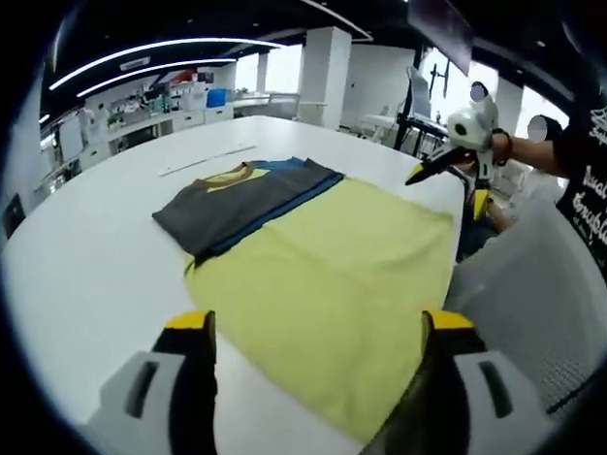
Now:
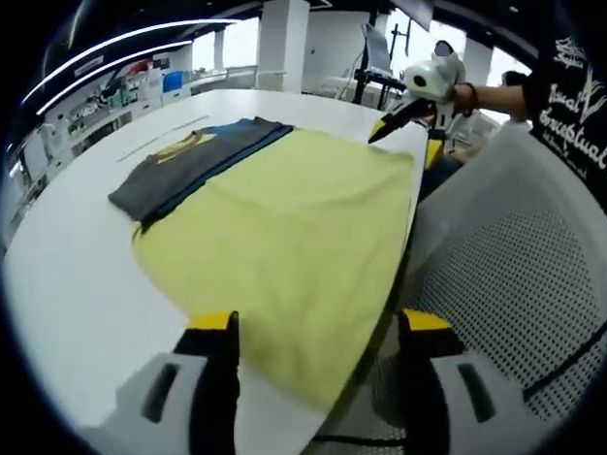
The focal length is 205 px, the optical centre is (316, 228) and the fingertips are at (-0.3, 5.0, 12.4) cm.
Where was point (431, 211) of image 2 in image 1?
[467, 273]
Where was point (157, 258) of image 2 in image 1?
[213, 299]
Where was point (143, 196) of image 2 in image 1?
[195, 227]
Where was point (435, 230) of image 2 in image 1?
[469, 289]
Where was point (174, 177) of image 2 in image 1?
[229, 213]
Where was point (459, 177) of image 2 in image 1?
[494, 246]
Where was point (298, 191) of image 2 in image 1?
[352, 249]
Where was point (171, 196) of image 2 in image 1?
[227, 235]
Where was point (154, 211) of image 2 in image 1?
[209, 248]
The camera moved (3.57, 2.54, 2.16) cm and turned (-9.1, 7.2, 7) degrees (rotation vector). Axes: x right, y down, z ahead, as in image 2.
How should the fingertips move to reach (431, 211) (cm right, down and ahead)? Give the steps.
In image 1: (467, 273)
Lens distortion: too large to triangulate
Depth ≈ 21.6 cm
Right of the camera ≈ 13.7 cm
Down from the camera ≈ -2.0 cm
From the fingertips = (right, down, depth) − fingertips = (13.7, -2.0, 21.6) − (-0.3, 5.0, 12.4) = (14.0, -7.0, 9.2) cm
Would the fingertips close on that exact spot? no
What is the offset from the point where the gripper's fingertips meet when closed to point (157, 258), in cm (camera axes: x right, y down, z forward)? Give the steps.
In image 1: (213, 299)
Lens distortion: too large to triangulate
Depth ≈ 15.0 cm
Right of the camera ≈ -15.1 cm
Down from the camera ≈ 2.9 cm
From the fingertips = (right, down, depth) − fingertips = (-15.1, 2.9, 15.0) − (-0.3, 5.0, 12.4) = (-14.8, -2.1, 2.6) cm
Would the fingertips close on that exact spot? no
